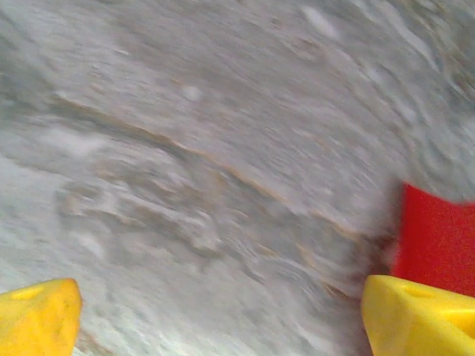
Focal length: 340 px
### What side-to-side motion aligns the claw with the paper plane at [439, 238] in metres? Answer in JSON. Count right as positive.
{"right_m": 0.148}

### In this picture, how far from the camera is the paper plane at [439, 238] in metres? Answer in JSON.
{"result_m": 0.224}

